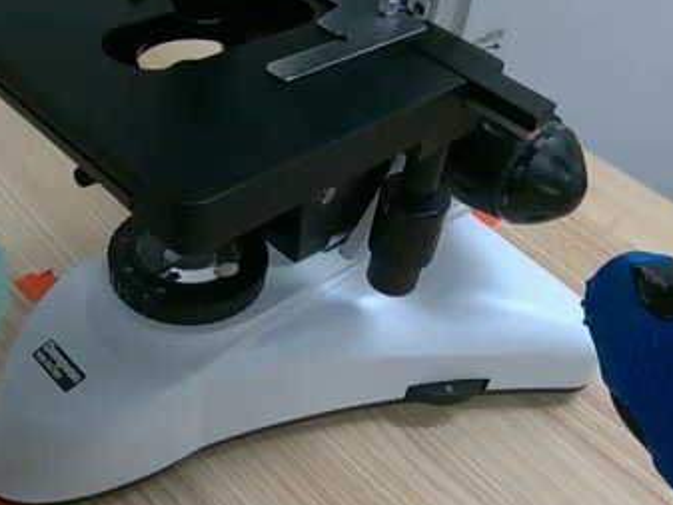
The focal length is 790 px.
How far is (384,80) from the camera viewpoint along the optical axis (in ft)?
0.821

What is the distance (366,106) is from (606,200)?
377 mm

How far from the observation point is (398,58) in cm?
26.3

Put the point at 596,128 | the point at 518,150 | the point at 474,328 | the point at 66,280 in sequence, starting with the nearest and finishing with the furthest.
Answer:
the point at 518,150 < the point at 66,280 < the point at 474,328 < the point at 596,128

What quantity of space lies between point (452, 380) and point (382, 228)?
0.108 metres

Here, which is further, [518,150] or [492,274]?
[492,274]

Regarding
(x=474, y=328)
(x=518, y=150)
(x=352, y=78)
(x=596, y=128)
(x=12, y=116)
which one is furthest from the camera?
(x=596, y=128)

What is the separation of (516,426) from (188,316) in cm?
18.4

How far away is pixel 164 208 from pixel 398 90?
92 millimetres

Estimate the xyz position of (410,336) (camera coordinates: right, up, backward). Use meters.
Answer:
(0.034, -0.038, -0.358)

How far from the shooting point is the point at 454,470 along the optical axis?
0.372 metres

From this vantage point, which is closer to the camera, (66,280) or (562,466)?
(66,280)

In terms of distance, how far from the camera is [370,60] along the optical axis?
0.847 ft

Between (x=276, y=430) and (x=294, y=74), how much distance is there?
0.192 metres

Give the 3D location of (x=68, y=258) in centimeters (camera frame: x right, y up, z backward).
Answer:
(-14.7, -0.3, -43.4)

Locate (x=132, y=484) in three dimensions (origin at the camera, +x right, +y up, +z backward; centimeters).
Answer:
(-8.8, -10.1, -34.0)

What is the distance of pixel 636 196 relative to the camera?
1.888 feet

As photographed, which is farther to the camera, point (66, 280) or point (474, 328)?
point (474, 328)

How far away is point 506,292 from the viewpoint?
0.389m

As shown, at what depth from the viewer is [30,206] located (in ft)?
1.510

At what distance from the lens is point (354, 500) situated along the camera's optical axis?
351 mm

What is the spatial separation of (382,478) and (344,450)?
0.022 m

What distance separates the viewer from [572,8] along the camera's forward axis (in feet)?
4.436
